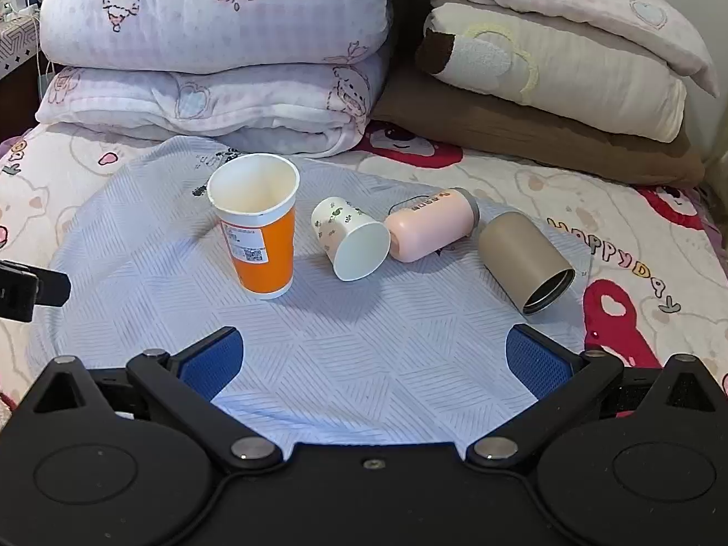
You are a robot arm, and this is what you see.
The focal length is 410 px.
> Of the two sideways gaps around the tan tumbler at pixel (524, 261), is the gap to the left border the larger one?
yes
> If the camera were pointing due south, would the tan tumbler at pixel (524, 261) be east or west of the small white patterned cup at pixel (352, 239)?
west
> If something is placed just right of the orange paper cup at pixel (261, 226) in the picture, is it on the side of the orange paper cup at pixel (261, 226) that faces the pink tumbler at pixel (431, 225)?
yes
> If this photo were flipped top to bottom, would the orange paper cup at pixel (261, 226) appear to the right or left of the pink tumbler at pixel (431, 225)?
left
